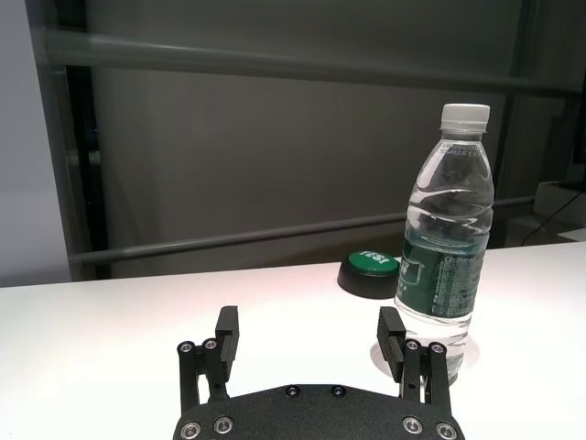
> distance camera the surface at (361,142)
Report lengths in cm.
104.2
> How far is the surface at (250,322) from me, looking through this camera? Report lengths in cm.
38.4
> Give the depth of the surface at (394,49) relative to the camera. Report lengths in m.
1.001
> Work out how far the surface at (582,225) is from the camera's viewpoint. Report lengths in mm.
1027
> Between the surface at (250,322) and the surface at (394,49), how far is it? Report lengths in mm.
914
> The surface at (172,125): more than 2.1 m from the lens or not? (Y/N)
N.
